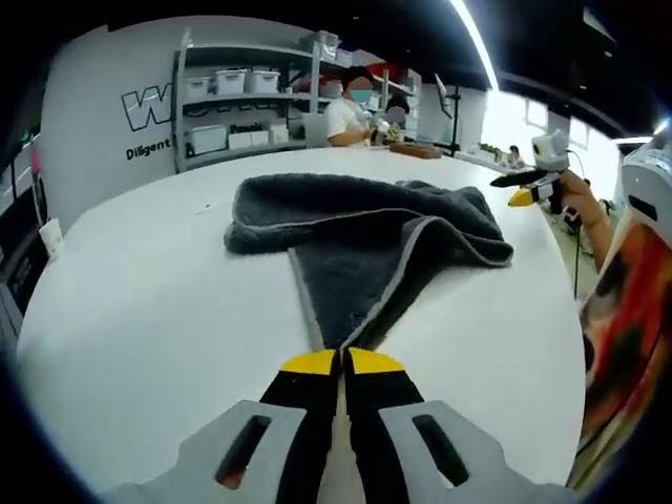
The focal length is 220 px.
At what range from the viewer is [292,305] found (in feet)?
0.57

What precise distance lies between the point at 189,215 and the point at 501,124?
241.07 inches

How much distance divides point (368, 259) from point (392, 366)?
132 mm

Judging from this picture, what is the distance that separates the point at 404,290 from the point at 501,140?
5.98 meters

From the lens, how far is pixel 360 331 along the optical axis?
13.0cm

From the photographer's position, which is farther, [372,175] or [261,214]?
[372,175]

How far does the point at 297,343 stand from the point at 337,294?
51mm

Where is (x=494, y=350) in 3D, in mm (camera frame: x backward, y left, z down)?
(-132, -121, 78)

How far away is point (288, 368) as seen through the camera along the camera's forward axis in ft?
0.28

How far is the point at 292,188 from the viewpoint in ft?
0.85

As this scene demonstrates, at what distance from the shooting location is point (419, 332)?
15.3 cm

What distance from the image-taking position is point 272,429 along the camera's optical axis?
48 millimetres

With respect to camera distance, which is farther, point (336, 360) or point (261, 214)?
point (261, 214)

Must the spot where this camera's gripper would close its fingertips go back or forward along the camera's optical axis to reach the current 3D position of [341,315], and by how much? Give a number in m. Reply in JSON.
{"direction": "forward", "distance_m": 0.029}

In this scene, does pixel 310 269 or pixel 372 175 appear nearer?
pixel 310 269

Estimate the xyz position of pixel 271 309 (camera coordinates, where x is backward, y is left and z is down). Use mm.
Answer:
(-167, 55, 46)

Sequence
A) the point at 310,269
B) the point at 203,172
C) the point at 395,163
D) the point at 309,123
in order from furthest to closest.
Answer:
the point at 309,123 > the point at 395,163 > the point at 203,172 > the point at 310,269

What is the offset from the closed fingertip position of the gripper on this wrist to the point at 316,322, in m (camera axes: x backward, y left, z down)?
(-0.030, 0.015, 0.001)

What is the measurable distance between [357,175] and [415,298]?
445 mm

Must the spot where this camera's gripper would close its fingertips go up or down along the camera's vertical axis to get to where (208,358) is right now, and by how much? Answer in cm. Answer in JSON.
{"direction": "down", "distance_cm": 2.3}

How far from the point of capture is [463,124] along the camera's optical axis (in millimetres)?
4267

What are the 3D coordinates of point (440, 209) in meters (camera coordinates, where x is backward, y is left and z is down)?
(-0.246, -0.120, -0.051)

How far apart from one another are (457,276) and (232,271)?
23.2 cm

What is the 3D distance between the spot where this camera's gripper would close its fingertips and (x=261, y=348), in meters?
0.06

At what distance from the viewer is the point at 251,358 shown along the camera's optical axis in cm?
12.8

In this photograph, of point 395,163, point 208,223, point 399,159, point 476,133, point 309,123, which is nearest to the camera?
point 208,223

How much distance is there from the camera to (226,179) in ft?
1.75
